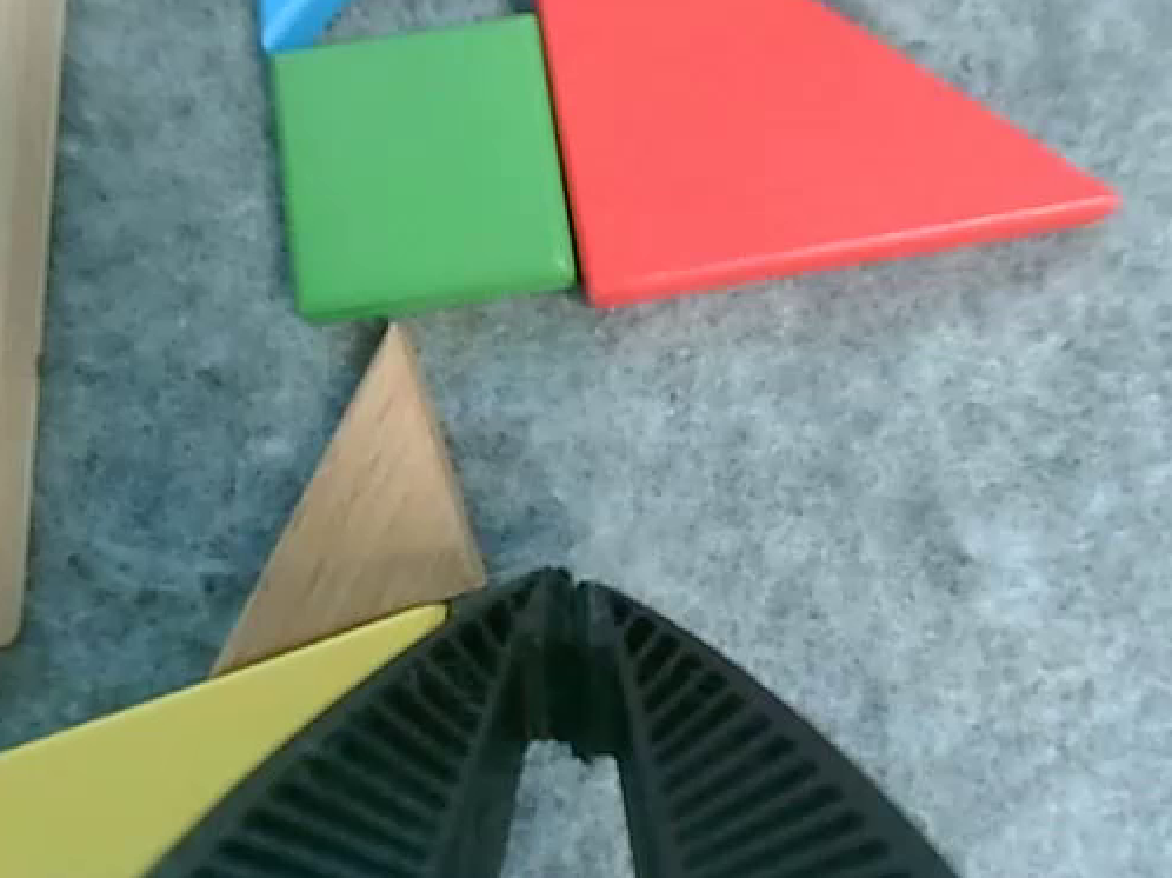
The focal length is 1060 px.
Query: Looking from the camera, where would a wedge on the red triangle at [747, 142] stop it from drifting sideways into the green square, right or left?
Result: left
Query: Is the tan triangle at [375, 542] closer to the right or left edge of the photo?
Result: left
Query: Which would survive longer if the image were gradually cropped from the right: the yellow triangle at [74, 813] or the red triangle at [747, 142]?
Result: the yellow triangle
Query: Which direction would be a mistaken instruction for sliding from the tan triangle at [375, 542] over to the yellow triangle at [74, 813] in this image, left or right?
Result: right
